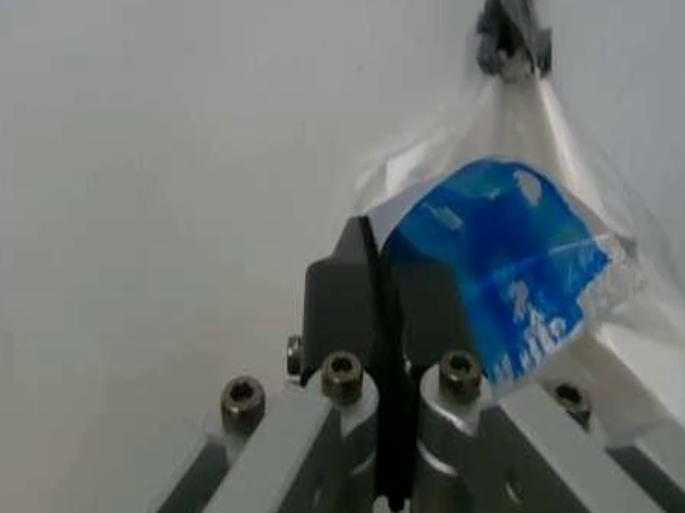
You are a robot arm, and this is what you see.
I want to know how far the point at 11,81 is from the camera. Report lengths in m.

About 0.347 meters from the camera.

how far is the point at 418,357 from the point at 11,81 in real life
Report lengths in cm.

Straight line: 37.6 centimeters.

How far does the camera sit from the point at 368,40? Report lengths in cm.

The point at 368,40 sits about 40.2 centimeters away.

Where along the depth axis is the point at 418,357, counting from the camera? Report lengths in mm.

It's about 94 millimeters away.

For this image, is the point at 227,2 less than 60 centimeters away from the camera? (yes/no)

Yes.

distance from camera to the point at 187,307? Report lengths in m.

Looks like 0.392 meters.

